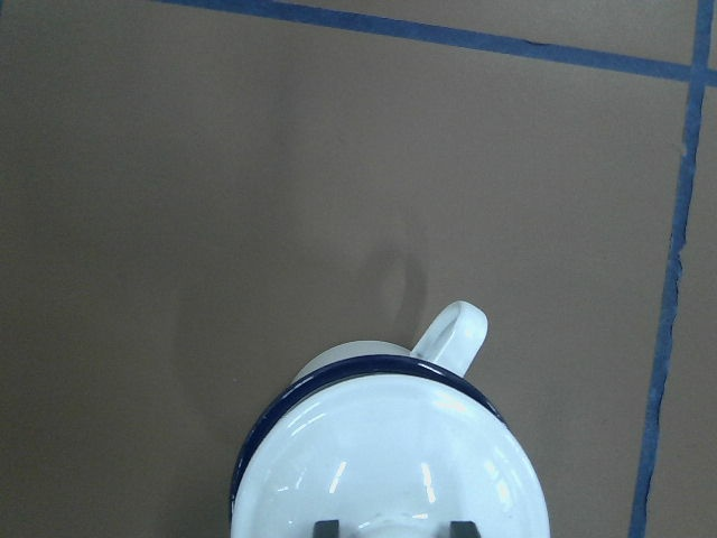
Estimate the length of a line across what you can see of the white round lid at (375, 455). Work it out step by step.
Real span ≈ 8.7 cm
Opposite edges: (252, 455), (525, 455)
Span in pixels = 525 - 252 = 273 px
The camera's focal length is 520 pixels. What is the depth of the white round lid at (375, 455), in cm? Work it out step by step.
Distance from the camera = focal length * real span / span in pixels = 520 * 8.7 / 273 = 16.6 cm
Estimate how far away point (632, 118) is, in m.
0.293
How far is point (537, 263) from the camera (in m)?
0.292
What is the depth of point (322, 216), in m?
0.288
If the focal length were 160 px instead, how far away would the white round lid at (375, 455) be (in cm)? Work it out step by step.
Distance from the camera = focal length * real span / span in pixels = 160 * 8.7 / 273 = 5.1 cm
